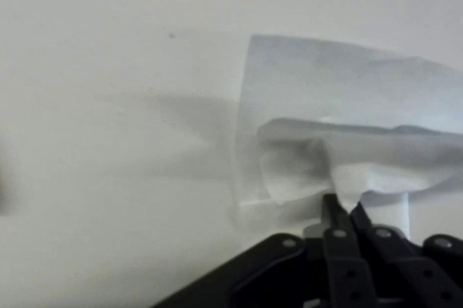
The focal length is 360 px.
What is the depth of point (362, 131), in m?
0.157
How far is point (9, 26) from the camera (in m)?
0.129
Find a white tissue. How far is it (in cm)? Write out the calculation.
Location: (366, 119)
Edge pixels: (390, 194), (397, 55)
Apparent size = √((397 - 390)² + (194 - 55)²) = 139 px
True size ≈ 6.1 cm
Depth = focal length × true size / apparent size = 360 × 6.1 / 139 = 15.8 cm
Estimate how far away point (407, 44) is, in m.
0.163
